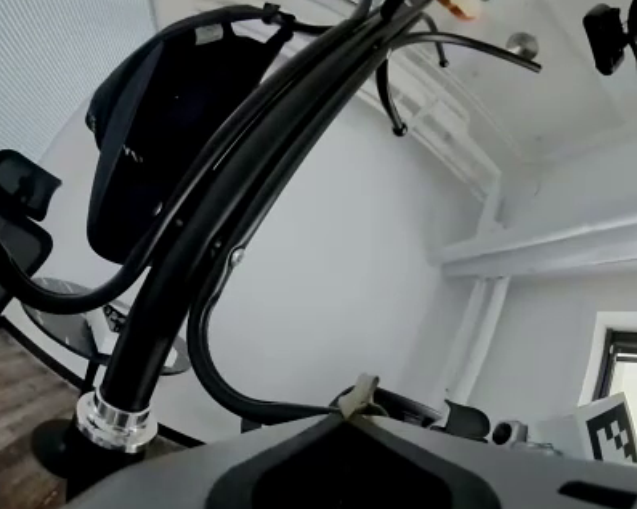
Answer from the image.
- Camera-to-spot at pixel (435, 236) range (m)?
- Approx. 1.86 m
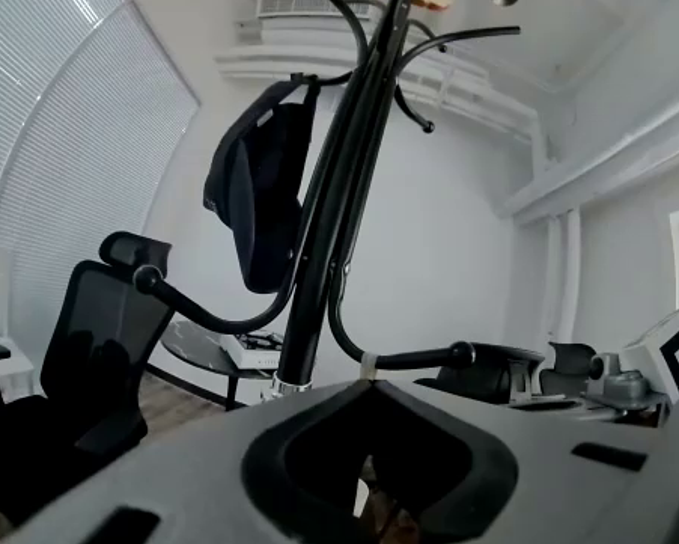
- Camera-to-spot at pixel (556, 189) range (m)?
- Approx. 1.03 m
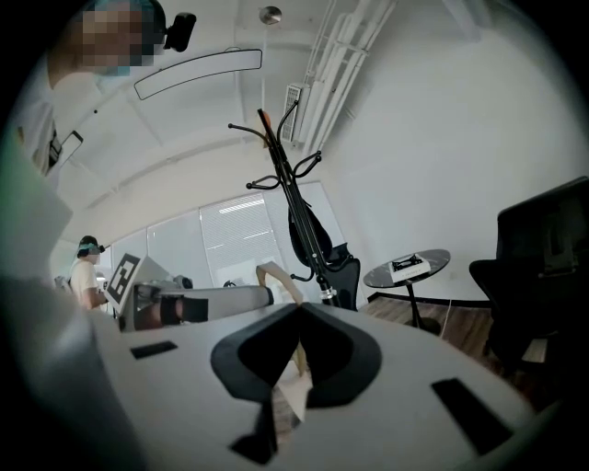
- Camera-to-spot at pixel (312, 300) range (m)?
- Approx. 1.91 m
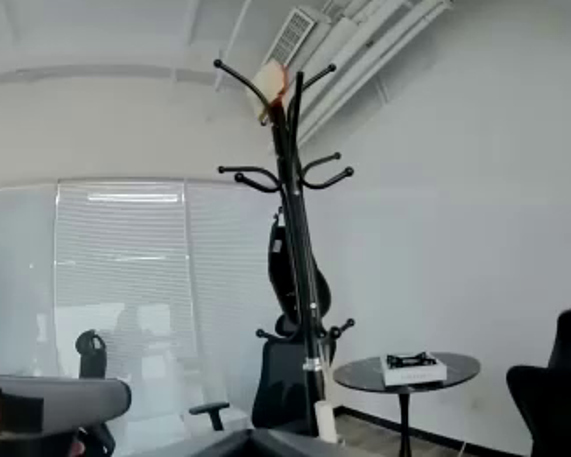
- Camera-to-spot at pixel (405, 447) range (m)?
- Approx. 1.16 m
